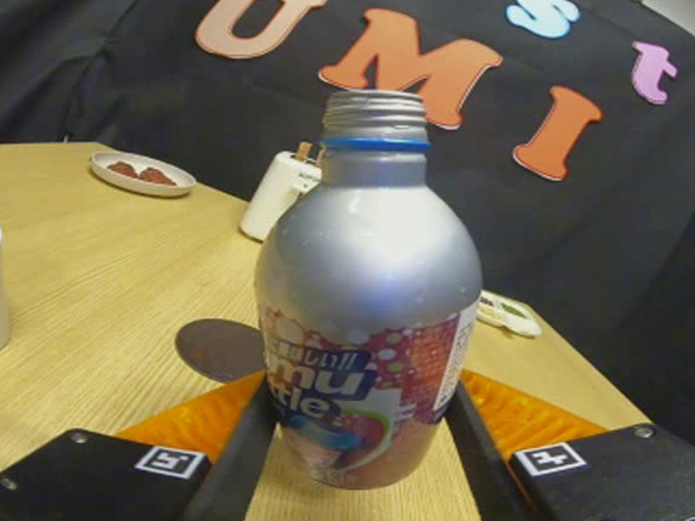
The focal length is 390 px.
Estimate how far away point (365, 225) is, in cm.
9.7
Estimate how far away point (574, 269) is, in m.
0.91
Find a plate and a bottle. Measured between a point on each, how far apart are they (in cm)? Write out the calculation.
Plate: pixel (147, 188), depth: about 63.0 cm
Bottle: pixel (368, 259), depth: about 9.3 cm
Difference in the image plane: about 37.7 cm
Depth difference = 63.0 - 9.3 = 53.7 cm
Distance = sqrt(difference in the image plane^2 + depth difference^2) = sqrt(37.7^2 + 53.7^2) = 65.6 cm
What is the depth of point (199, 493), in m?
0.06
